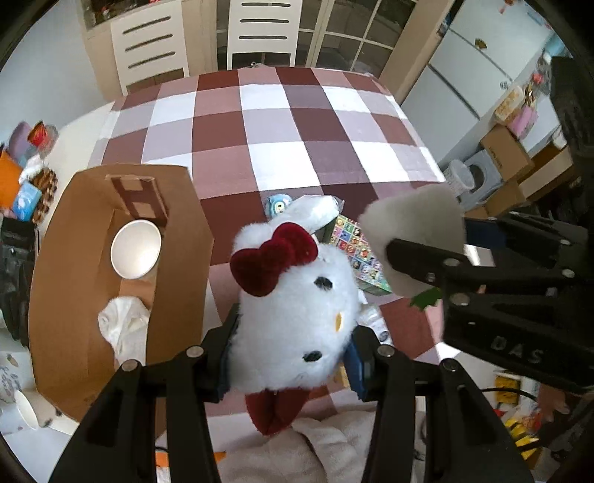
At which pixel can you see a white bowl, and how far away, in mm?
[136,249], 231 mm

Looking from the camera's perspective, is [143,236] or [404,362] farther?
[143,236]

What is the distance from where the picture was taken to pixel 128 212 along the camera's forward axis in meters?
0.223

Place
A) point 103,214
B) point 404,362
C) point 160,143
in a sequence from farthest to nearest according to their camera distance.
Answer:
point 160,143 → point 103,214 → point 404,362

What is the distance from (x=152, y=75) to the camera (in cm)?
73.1

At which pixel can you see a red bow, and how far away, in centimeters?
(265, 262), 8.2 centimeters

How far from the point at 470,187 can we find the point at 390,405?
1722mm

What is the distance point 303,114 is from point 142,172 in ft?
1.235

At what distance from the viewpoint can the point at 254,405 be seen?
8.8 cm

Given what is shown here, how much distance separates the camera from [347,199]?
0.376 meters

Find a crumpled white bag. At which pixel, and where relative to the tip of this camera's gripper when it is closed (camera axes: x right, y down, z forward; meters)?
(123, 325), offset (-0.215, 0.063, 0.092)

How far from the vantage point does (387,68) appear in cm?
130.7

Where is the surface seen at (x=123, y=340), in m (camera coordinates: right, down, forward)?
(-0.203, 0.110, 0.206)

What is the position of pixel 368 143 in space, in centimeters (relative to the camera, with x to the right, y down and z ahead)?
(16.6, -22.5, 43.2)

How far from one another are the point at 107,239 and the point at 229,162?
9.29 inches

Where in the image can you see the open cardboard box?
(93, 297)

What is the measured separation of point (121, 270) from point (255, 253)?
0.751 ft

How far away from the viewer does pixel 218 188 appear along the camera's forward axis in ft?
1.139

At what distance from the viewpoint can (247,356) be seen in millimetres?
84

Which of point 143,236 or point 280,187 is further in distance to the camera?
point 280,187

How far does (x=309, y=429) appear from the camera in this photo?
226 mm
